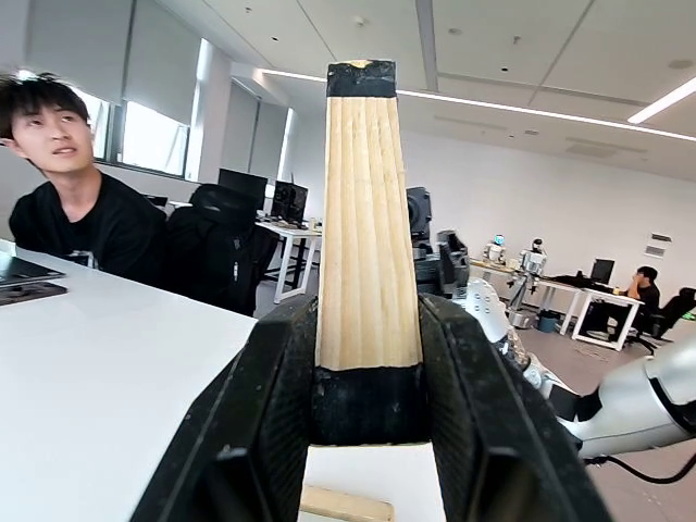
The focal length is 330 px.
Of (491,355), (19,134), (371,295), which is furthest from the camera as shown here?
(19,134)

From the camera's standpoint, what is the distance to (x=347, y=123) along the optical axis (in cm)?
11.5

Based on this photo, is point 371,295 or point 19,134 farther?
point 19,134

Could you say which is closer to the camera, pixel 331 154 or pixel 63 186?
pixel 331 154

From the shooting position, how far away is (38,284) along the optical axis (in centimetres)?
73.5

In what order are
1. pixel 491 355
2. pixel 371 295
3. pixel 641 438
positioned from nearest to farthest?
1. pixel 491 355
2. pixel 371 295
3. pixel 641 438

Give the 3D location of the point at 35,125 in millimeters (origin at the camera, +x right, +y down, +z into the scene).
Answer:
(-764, -370, 769)

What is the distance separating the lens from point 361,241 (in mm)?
96

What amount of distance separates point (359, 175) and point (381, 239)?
0.084 feet

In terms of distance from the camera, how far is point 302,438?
7.2 centimetres

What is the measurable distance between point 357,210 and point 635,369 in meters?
0.360

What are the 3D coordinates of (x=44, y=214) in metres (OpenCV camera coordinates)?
(-0.832, -0.178, 0.870)

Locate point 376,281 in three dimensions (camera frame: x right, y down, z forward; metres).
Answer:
(0.005, 0.000, 0.090)

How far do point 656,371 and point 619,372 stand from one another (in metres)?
0.035

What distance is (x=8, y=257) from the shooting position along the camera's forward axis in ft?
2.747

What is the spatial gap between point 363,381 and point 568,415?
34.5 centimetres

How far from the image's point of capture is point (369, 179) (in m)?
0.106

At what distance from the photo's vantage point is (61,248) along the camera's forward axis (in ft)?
2.917

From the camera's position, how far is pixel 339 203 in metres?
0.103

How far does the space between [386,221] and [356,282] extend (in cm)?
2.2

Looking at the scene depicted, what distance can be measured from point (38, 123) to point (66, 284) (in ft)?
1.269

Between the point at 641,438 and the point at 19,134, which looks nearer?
the point at 641,438

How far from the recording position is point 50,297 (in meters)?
0.688
